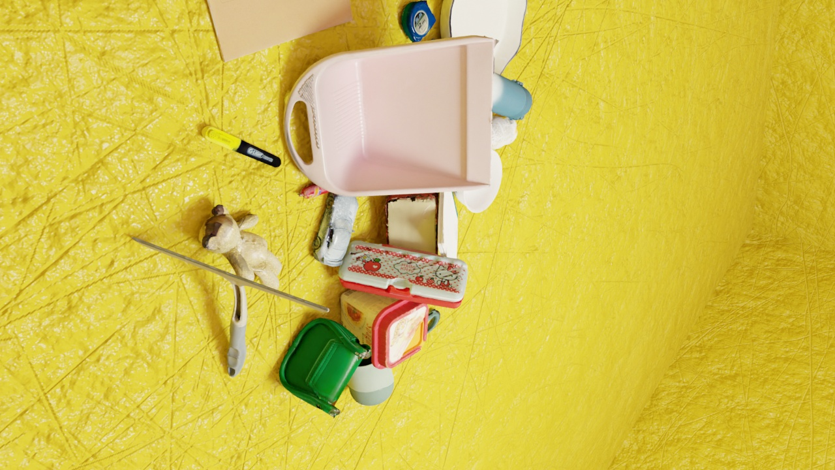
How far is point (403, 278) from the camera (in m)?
0.924
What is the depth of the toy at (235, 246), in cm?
80.2
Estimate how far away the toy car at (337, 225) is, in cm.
92.4
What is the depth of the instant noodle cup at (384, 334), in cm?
99.7
